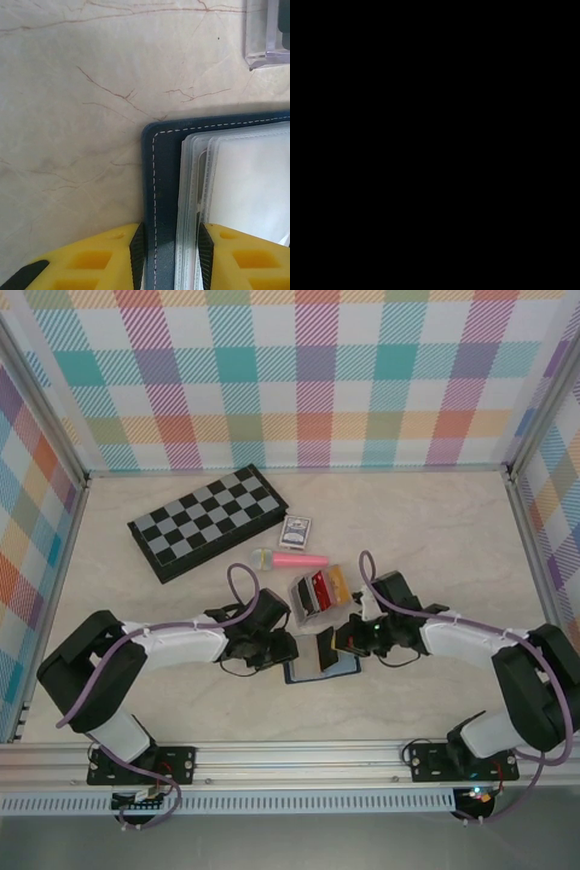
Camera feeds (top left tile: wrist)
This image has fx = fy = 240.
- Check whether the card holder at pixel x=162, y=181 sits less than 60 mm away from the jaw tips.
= yes
